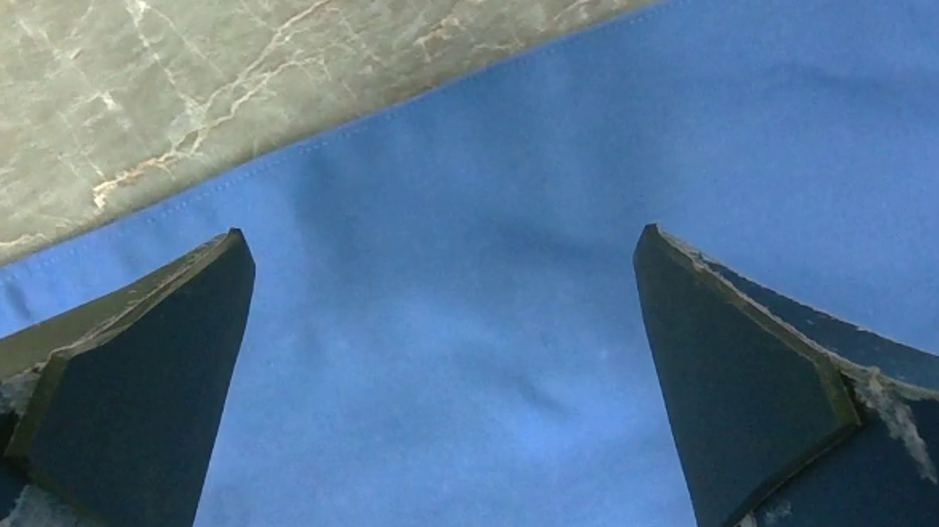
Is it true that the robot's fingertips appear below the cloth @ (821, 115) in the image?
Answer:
Yes.
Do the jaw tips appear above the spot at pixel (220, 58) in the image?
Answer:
No.
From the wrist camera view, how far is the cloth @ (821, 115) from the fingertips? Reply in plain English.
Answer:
11.0 centimetres from the fingertips.
